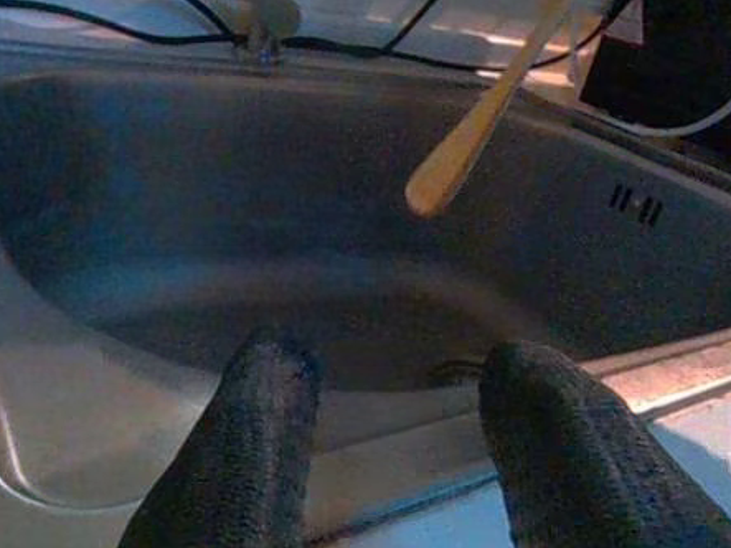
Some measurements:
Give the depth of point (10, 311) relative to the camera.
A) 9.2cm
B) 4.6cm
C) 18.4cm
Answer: C) 18.4cm
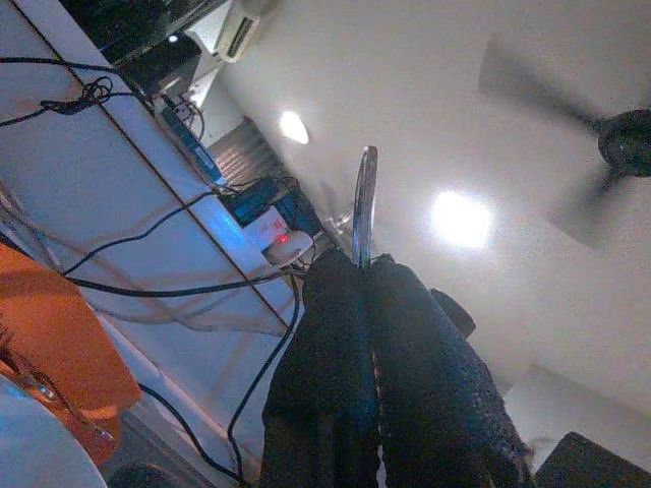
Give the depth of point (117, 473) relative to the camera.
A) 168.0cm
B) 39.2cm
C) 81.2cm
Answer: B) 39.2cm
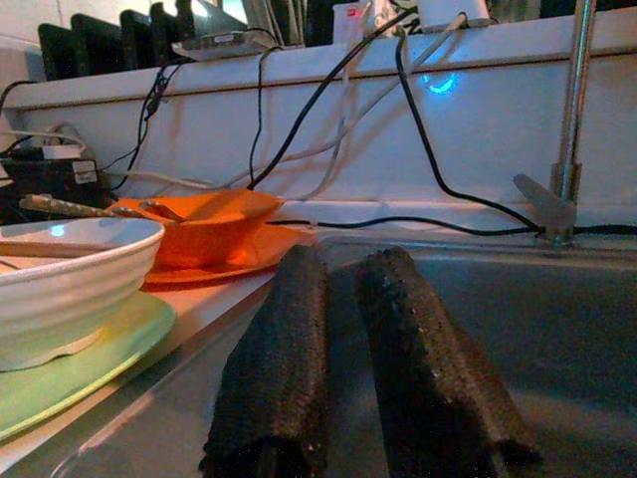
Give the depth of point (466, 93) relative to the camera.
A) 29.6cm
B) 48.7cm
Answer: B) 48.7cm
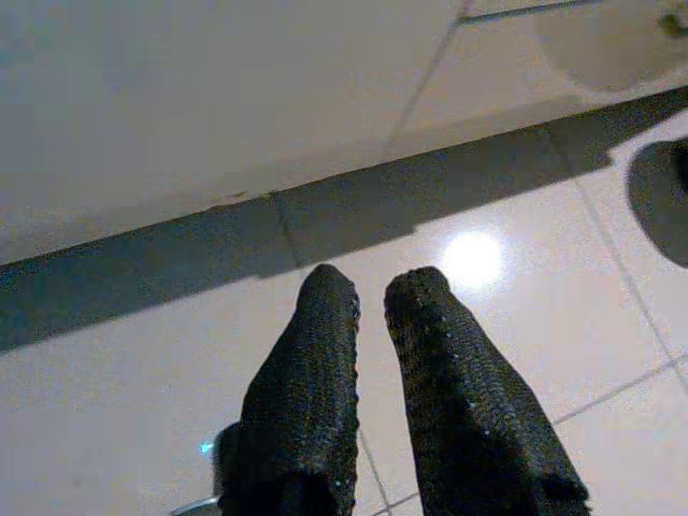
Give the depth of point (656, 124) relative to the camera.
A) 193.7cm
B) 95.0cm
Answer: B) 95.0cm
